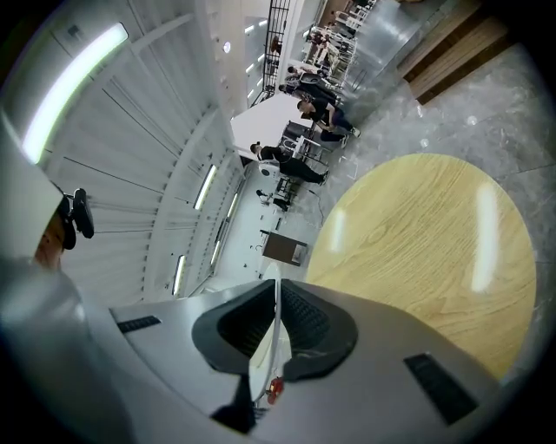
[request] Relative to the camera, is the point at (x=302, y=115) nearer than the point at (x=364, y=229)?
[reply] nope
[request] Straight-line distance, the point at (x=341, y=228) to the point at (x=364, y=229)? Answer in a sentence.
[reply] In the real scene, the point at (x=341, y=228) and the point at (x=364, y=229) are separated by 3.8 inches, point to point.
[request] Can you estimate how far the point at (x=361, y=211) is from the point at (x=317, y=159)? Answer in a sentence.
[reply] The real-world distance between the point at (x=317, y=159) and the point at (x=361, y=211) is approximately 112.0 inches.
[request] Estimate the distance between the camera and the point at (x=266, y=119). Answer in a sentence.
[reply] The distance from the camera to the point at (x=266, y=119) is 159.3 inches.
